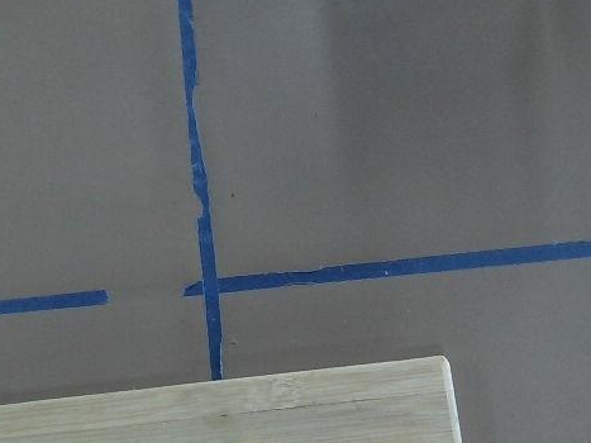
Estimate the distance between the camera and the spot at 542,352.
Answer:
344 mm.
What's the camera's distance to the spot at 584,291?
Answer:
342 mm.
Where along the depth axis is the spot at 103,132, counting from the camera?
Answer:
398 mm.
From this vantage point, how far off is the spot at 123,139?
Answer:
396 mm.
